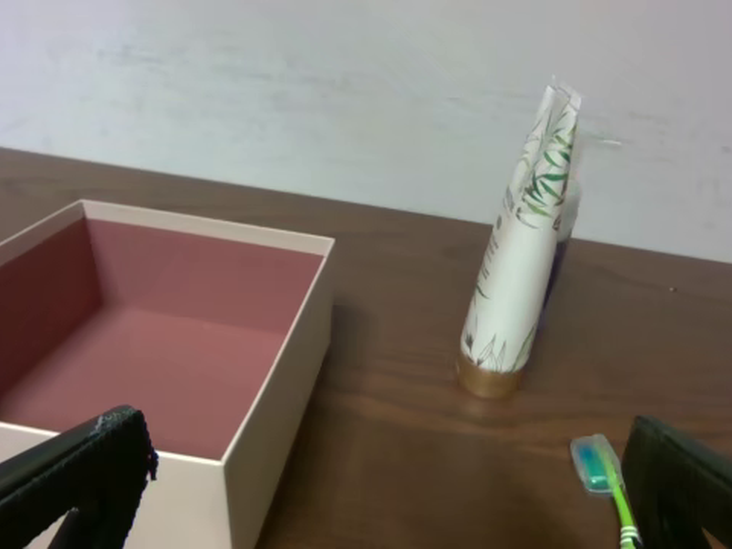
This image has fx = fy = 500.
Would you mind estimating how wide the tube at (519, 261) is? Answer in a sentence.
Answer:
The real-world width of the tube at (519, 261) is close to 3.9 cm.
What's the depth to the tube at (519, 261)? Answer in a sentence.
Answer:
The tube at (519, 261) lies at roughly 29.0 cm from the camera.
